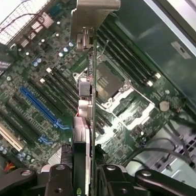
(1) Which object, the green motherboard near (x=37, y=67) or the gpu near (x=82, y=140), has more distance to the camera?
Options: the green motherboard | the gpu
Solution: the green motherboard
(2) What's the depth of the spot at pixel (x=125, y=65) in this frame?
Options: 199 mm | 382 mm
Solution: 382 mm
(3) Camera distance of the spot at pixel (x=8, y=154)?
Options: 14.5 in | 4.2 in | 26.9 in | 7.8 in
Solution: 14.5 in
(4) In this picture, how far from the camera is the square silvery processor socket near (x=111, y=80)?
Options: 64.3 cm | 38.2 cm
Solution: 38.2 cm
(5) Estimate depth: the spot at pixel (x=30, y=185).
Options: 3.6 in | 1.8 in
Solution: 3.6 in
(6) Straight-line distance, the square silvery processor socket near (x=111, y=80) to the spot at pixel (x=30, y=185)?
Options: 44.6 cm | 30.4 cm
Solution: 30.4 cm
